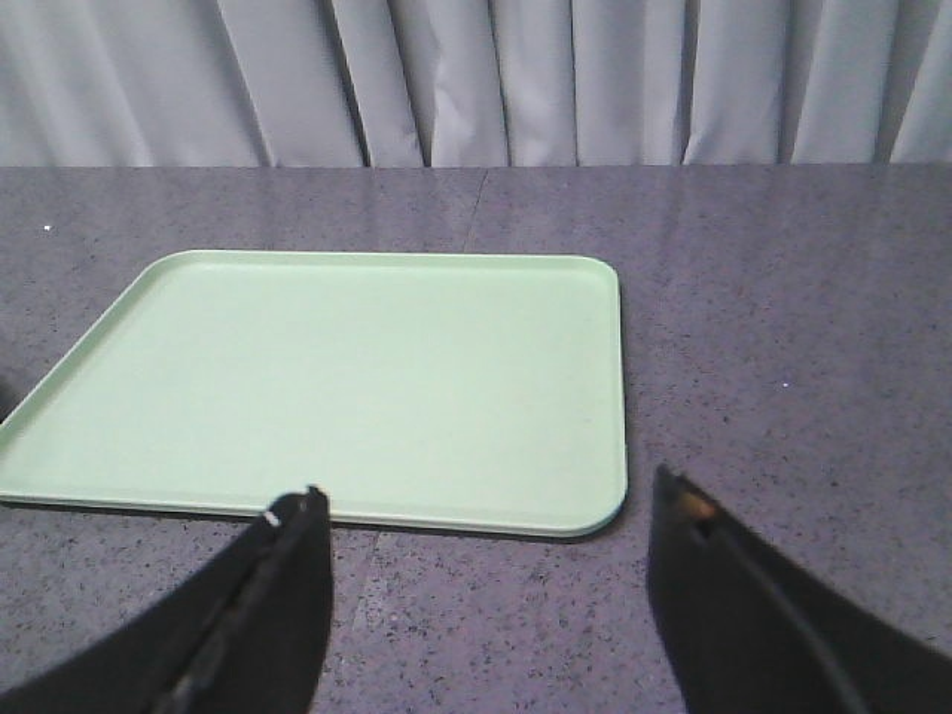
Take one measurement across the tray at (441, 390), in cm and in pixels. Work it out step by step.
True size: about 37.5 cm
Edges: (36, 388), (622, 397)
Size in pixels = sqrt((622 - 36)^2 + (397 - 388)^2) = 586 px
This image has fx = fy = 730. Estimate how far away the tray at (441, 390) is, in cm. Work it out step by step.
Distance = focal length * true size / size in pixels = 730 * 37.5 / 586 = 46.7 cm
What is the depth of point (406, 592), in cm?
35.2
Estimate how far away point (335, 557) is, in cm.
37.0
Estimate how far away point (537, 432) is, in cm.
42.5
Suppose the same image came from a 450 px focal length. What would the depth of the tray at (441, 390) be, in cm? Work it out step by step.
Distance = focal length * true size / size in pixels = 450 * 37.5 / 586 = 28.8 cm
